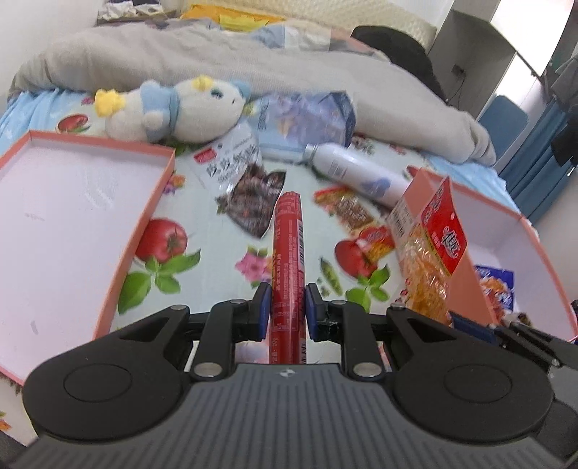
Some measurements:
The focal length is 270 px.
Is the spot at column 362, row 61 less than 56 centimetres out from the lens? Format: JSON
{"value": false}

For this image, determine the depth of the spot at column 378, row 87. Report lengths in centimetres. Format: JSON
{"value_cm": 70.8}

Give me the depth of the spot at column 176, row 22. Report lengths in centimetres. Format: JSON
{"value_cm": 87.9}

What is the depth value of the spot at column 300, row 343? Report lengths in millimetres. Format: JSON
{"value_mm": 135}

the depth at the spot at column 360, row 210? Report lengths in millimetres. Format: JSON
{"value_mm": 438}

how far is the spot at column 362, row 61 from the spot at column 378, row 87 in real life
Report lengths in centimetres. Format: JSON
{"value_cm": 15.8}

